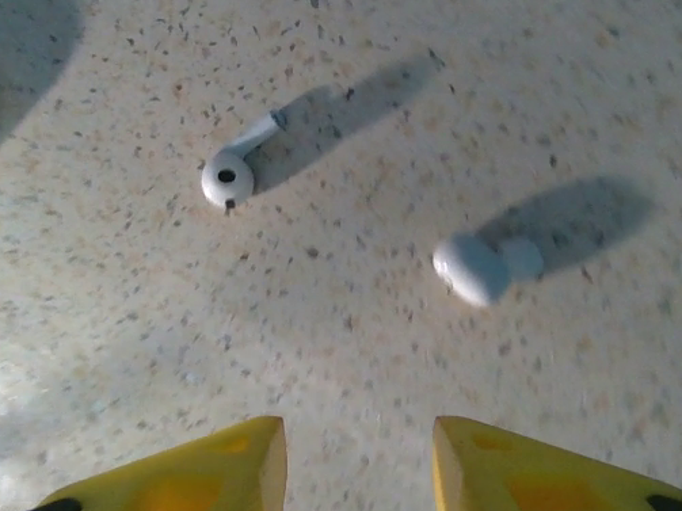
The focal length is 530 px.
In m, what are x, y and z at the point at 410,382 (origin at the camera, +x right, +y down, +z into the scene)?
(0.021, 0.038, 0.159)

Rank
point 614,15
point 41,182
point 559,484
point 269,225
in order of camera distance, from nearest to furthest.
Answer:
point 559,484 < point 614,15 < point 269,225 < point 41,182

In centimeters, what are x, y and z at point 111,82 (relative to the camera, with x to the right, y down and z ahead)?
(-7.6, -5.7, 17.5)

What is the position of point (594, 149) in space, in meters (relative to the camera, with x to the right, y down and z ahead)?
(0.067, -0.028, 0.137)

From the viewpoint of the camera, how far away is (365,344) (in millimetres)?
162

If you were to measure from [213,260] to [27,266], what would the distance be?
76 millimetres

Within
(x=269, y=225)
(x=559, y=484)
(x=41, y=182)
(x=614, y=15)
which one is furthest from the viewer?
(x=41, y=182)

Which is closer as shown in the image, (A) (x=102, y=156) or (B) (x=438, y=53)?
(B) (x=438, y=53)

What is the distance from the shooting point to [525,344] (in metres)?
0.15

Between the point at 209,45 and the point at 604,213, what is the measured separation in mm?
126

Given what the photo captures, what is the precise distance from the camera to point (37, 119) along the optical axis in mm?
185

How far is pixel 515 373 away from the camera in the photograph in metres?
0.15

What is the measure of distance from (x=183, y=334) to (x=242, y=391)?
27mm

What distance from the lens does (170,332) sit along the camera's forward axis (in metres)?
0.18

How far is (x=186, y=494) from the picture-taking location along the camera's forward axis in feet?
0.24

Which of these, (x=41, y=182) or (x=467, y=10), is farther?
(x=41, y=182)

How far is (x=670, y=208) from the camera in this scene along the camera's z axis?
5.27 inches

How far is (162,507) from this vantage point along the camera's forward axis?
0.07 metres

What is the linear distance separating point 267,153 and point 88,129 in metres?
0.07

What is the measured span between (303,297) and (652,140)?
106 mm

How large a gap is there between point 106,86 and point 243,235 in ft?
0.23

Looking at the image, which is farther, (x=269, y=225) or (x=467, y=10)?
(x=269, y=225)

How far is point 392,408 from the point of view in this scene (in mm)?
162
